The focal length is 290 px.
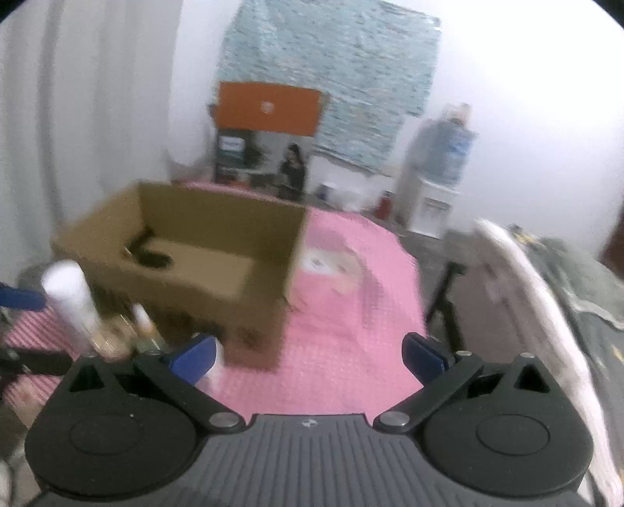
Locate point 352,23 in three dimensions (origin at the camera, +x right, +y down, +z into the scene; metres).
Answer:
(0.246, -1.411, 1.253)

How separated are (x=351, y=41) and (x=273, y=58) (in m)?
0.478

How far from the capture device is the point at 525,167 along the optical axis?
1.510 metres

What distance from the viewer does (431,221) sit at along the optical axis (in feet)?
5.472

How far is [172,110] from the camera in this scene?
1194 millimetres

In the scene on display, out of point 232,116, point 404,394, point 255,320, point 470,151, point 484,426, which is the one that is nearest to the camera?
point 484,426

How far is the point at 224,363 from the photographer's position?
29.3 cm

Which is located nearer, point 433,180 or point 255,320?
point 255,320

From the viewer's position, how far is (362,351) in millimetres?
341

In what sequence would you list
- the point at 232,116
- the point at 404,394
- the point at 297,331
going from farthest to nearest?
the point at 232,116 > the point at 297,331 > the point at 404,394

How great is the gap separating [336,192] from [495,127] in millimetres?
1163

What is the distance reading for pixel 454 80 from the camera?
1.340 m

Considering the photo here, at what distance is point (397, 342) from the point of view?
1.174 feet

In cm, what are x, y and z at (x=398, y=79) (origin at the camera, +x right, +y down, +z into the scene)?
(52.3, -109.8, 141.4)

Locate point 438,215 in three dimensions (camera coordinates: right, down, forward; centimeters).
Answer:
(78.2, -30.1, 163.6)

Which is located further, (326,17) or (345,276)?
(326,17)

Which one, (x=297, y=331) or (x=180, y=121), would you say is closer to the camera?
(x=297, y=331)

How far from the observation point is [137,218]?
42.5cm

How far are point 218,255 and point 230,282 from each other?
6.8cm

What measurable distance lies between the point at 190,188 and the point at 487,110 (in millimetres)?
1833

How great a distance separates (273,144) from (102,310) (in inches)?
40.20

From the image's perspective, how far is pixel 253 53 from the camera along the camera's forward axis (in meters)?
1.403

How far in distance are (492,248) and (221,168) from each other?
107.9 cm
